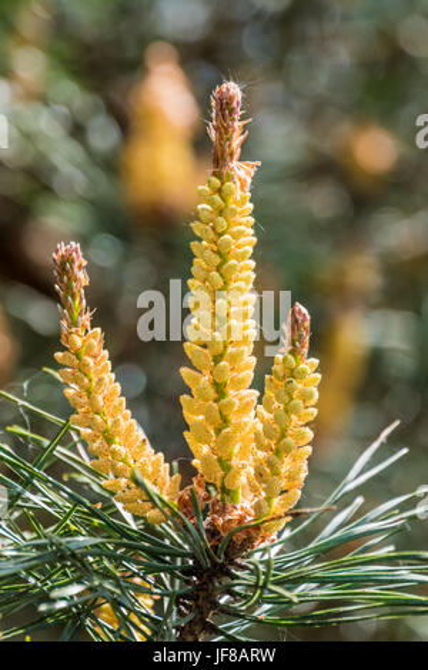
Prompt: How wide is the yellow pine cone cluster at pixel 221,339, so I know how far to open the claw? Report lengths in metres.
Response: 0.010 m

Prompt: What is the true length of the yellow pine cone cluster at pixel 221,339, not its size in pixels?
A. 0.052 m
B. 0.096 m
Response: A

